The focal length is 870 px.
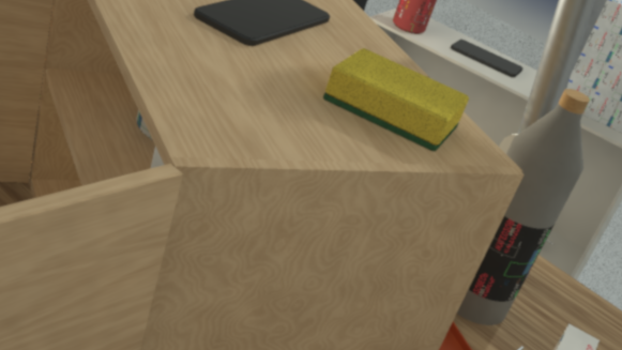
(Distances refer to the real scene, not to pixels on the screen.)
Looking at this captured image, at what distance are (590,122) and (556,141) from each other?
0.762 m

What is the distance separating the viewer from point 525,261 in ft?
3.436

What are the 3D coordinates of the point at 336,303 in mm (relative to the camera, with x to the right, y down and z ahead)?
(22, 111, 746)

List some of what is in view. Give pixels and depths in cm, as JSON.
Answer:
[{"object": "sponge", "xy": [396, 99], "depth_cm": 72.7}, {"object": "phone", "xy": [261, 16], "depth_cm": 86.0}]

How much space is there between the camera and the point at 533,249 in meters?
1.041

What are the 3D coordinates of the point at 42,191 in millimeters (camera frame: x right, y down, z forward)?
(-325, 20, 1050)

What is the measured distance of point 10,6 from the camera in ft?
3.089

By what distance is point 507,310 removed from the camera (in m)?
1.103

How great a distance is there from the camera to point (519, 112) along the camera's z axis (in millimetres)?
1905

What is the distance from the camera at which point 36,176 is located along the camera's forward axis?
106.4cm

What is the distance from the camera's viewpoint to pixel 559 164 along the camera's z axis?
3.212ft

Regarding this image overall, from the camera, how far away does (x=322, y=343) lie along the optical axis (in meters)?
0.769
